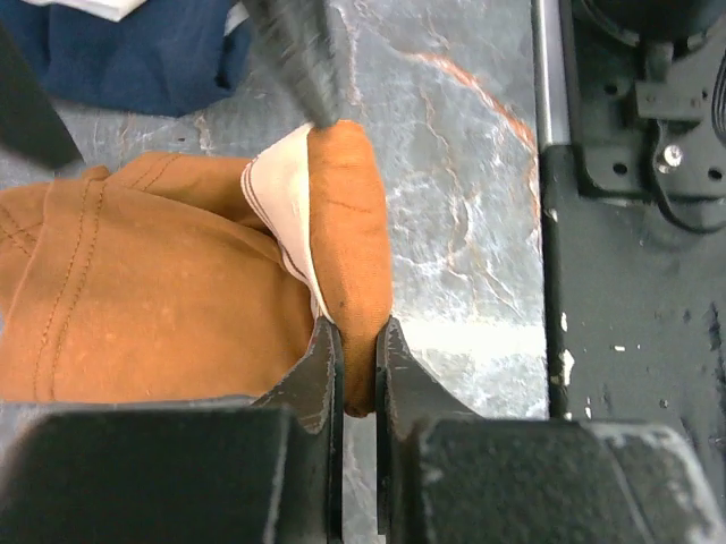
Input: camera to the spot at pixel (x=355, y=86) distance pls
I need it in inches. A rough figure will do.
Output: 8 in.
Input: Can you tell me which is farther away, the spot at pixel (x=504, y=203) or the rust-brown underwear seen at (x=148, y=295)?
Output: The spot at pixel (x=504, y=203).
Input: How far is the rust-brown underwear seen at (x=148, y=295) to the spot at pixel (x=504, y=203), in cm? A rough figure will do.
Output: 15 cm.
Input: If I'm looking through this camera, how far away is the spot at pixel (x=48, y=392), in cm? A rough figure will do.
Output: 15 cm.
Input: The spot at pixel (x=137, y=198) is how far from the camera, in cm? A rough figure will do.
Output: 16 cm.
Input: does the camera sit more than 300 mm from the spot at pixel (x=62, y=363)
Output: No.
